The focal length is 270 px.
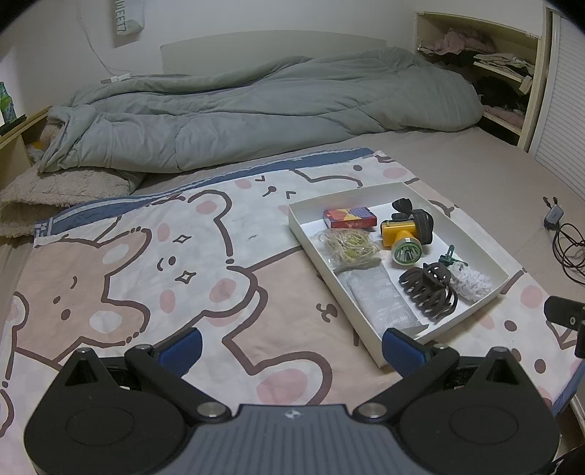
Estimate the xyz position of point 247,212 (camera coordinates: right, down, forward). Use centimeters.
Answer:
(-9.2, -11.4, 54.3)

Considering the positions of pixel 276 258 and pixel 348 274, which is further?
pixel 276 258

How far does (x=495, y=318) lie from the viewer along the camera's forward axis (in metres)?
0.345

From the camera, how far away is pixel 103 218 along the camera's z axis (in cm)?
53.8

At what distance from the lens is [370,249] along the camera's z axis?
433mm

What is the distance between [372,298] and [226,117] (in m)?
0.685

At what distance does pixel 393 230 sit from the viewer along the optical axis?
0.435m

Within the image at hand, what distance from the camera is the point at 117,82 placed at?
650 millimetres

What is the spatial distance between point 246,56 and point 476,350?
1336 millimetres

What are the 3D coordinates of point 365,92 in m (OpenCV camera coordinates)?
(0.265, -0.643, 0.824)

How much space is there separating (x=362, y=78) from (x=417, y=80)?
0.277 meters

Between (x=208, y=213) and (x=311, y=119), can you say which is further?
(x=311, y=119)

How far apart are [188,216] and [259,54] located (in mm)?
974

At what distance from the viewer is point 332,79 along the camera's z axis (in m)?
0.918

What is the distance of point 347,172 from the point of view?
66.0cm

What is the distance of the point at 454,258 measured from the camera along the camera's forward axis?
44.6 cm
